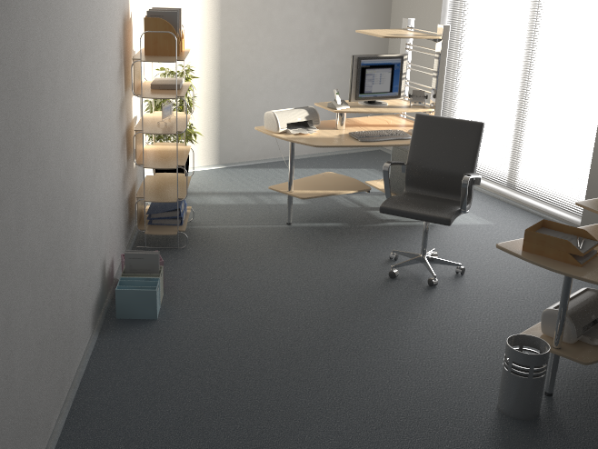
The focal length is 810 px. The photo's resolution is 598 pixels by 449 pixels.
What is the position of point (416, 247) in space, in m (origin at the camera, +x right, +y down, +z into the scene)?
(0.89, 0.18, 6.15)

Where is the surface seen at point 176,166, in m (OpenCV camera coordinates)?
(-0.87, -0.41, 5.71)

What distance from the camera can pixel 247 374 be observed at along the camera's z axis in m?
4.30

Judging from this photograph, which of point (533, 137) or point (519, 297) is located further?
point (533, 137)

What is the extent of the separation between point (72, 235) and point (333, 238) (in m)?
2.64

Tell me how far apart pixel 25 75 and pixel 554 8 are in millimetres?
4853

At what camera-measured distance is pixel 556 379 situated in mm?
4404

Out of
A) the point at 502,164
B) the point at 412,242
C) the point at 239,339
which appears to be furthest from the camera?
the point at 502,164

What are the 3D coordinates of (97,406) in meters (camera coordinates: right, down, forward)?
(-0.99, 0.90, 3.95)

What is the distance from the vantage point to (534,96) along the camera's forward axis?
22.8 ft

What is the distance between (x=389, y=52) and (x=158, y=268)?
446 centimetres

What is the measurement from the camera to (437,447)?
148 inches

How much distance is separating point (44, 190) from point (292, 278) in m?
2.36

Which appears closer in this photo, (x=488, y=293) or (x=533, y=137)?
(x=488, y=293)

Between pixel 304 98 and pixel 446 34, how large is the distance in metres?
2.07

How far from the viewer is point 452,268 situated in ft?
19.0

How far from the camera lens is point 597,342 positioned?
4.19 metres

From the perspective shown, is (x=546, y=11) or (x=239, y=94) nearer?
(x=546, y=11)

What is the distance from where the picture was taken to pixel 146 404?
3.99 m

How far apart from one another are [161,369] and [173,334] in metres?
0.40

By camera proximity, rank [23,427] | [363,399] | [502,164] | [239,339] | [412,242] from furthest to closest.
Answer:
[502,164] > [412,242] > [239,339] > [363,399] > [23,427]

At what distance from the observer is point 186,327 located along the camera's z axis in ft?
15.6

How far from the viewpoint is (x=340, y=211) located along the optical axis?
6869 millimetres
